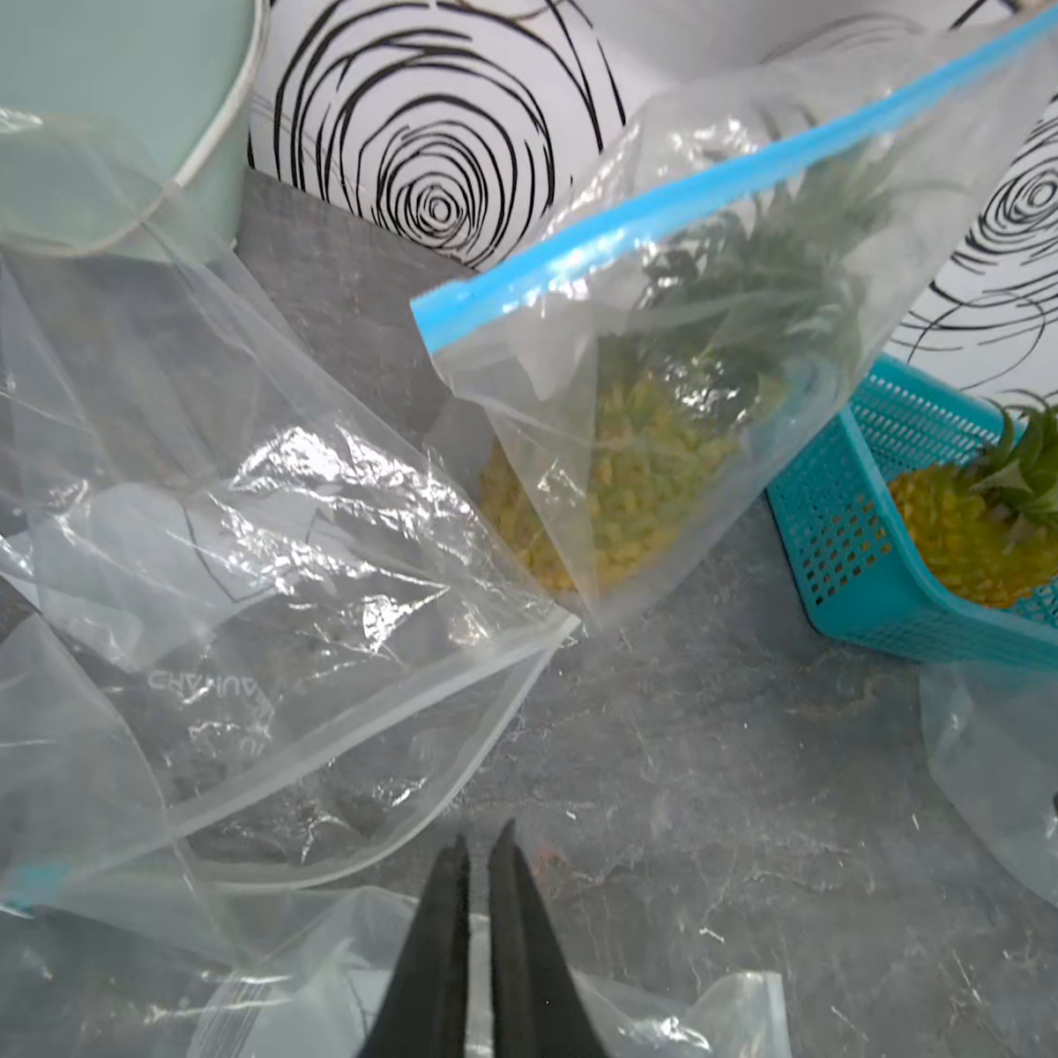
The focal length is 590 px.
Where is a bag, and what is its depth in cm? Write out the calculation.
Location: (666, 343)
Edge pixels: (651, 101), (872, 360)
Size in the image = sqrt((872 - 651)**2 + (360 - 101)**2) = 340 px
Physical size ~ 12.0 cm
Depth = focal length * physical size / size in the image = 590 * 12.0 / 340 = 20.8 cm
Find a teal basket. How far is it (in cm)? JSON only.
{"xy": [866, 585], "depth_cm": 40.5}
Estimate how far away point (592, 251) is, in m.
0.153
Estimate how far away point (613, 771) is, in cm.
32.4
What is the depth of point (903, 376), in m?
0.535
